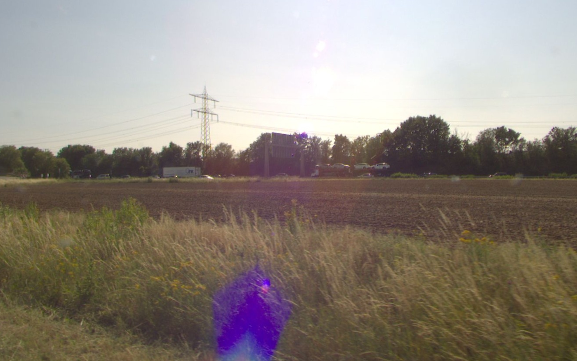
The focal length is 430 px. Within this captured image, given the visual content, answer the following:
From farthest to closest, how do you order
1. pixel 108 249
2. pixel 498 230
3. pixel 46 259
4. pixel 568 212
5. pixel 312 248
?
pixel 568 212 → pixel 498 230 → pixel 108 249 → pixel 46 259 → pixel 312 248

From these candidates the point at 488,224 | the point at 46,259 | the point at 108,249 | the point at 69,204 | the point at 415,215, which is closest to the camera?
the point at 46,259

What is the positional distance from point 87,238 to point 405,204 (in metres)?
12.4

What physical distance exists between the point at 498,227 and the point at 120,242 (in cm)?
838

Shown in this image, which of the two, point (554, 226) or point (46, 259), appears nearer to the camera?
point (46, 259)

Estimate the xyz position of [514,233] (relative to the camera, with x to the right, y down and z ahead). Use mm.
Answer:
(4967, 1132, 9526)

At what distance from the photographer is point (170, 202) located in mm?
18120

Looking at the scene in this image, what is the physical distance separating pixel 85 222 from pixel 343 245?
5.50 meters

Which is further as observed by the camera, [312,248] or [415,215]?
[415,215]

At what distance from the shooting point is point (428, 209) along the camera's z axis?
14.6 meters

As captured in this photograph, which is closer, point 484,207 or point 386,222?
point 386,222

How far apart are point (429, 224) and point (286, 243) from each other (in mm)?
5684

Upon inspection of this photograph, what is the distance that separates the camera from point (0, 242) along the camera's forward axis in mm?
8043

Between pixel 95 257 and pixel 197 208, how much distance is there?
8.95 meters

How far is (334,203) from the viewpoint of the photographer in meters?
17.3

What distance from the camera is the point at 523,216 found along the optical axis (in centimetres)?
1256

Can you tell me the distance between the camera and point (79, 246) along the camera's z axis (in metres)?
6.85

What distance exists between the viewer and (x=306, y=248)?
6.20 meters

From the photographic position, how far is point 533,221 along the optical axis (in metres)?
11.5

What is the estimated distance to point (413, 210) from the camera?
14.3 m

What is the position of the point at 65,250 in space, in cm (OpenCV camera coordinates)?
(-387, 116, 738)

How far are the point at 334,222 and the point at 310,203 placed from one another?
5951mm

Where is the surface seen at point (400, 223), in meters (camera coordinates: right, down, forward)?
(2.87, 1.07, 11.06)
